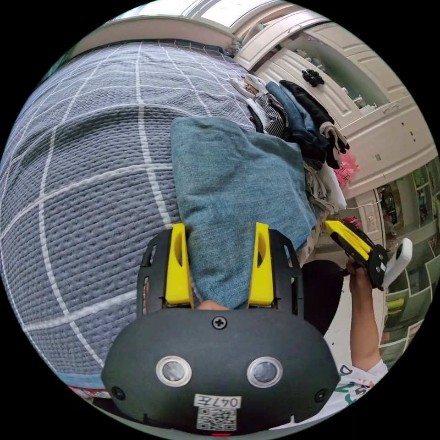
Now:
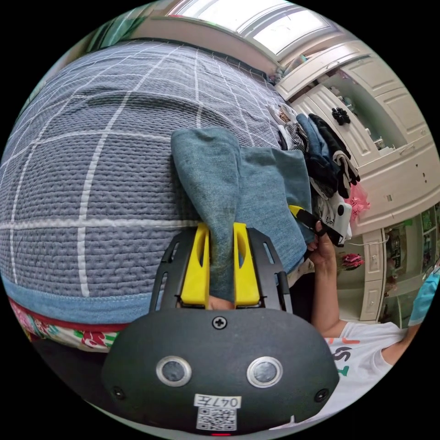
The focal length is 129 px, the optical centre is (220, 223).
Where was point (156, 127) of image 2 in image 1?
[88, 164]
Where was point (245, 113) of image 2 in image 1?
[204, 95]
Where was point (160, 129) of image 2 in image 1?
[94, 165]
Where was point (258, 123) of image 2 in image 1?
[222, 102]
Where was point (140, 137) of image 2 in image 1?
[75, 189]
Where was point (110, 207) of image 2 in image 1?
[81, 294]
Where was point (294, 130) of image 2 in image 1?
[266, 103]
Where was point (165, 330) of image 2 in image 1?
on the gripper
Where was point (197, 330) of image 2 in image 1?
on the gripper
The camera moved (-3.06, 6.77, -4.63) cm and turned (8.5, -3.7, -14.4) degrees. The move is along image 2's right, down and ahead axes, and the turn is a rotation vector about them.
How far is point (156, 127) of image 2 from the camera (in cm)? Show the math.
In image 1: (88, 164)
Lens distortion: too large to triangulate
Depth ≈ 17.4 cm
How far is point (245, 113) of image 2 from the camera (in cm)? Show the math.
In image 1: (204, 95)
Lens distortion: too large to triangulate
Depth ≈ 37.2 cm
